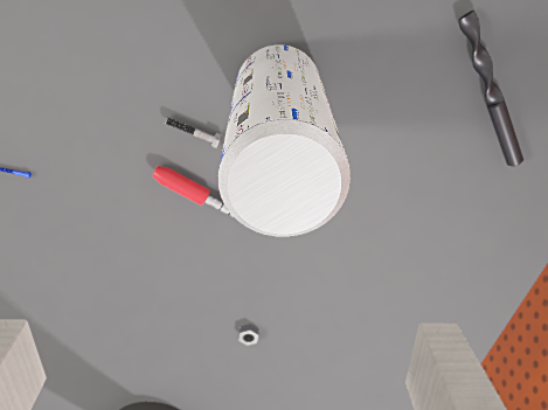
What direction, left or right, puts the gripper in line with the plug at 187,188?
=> Left
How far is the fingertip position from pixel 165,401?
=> 38.6 centimeters
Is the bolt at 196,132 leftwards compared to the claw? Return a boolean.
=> True
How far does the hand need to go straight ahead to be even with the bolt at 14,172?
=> 21.2 centimeters
